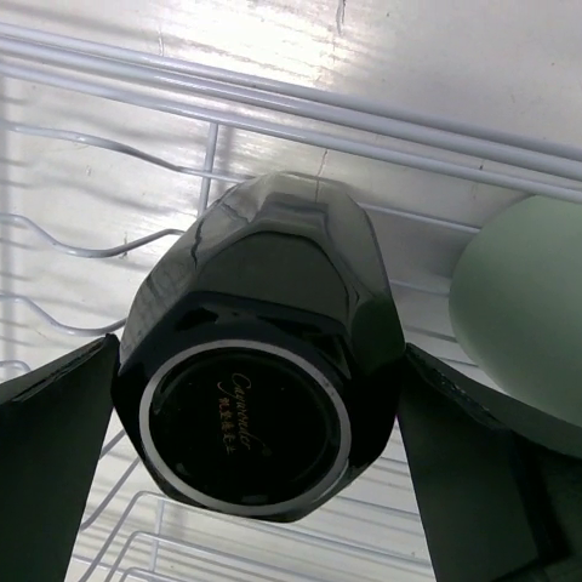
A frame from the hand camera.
If the image were spun a whole turn in its own plane, would the black mug at <245, 424> lie to the left or right of the mint tumbler at <554, 329>?
Left.
If you slide a sheet of paper up over the printed photo from its bottom edge, which of the mint tumbler at <554, 329> or the black mug at <245, 424> gets hidden first?
The black mug.
Would it be wrong to say the mint tumbler at <554, 329> is in the right half of the picture?
No.
